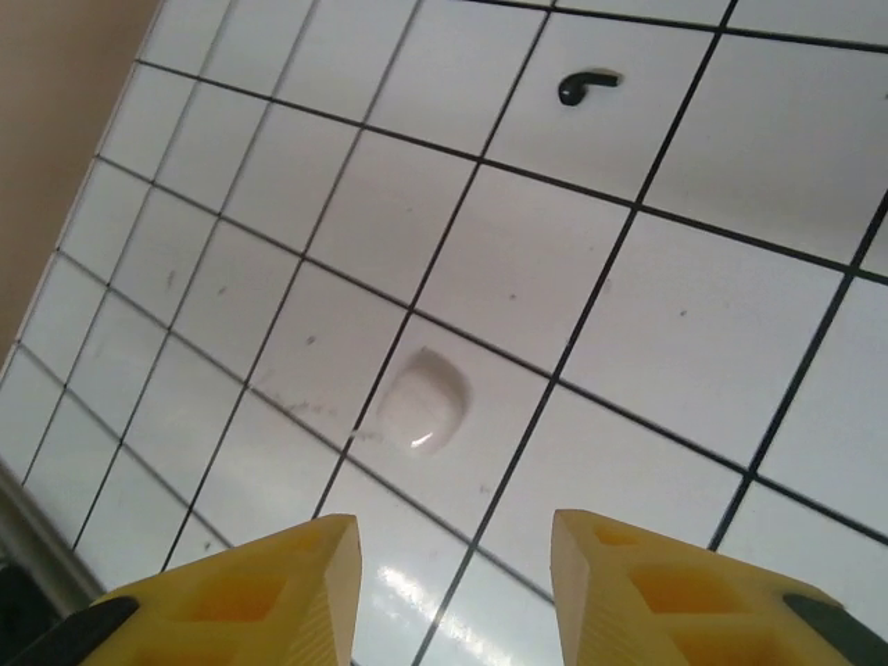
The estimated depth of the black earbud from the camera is 30.6 cm.
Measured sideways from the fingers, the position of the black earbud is 7.1 cm right.
